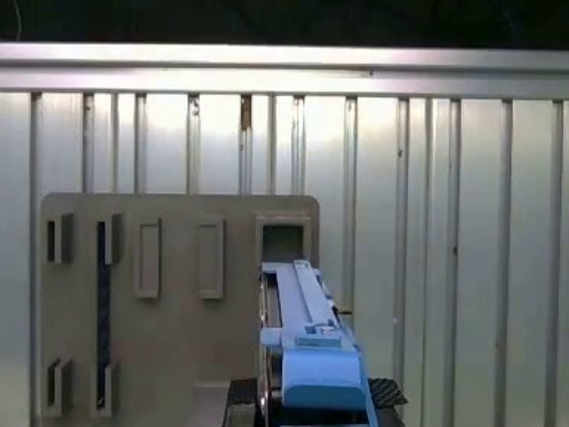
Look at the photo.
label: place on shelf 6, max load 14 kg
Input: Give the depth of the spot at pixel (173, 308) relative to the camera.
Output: 0.44 m.
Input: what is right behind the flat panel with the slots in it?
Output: a ridged metal wall
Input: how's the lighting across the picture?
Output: the ridged wall is brightly lit with some glare, while the strip along the top is very dark.
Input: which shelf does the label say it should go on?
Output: shelf 6
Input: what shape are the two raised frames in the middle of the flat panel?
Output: tall, narrow rectangles
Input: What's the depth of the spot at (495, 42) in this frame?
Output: I'd estimate 1.27 m.
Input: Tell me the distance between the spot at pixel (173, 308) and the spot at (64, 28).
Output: Close to 1.01 m.
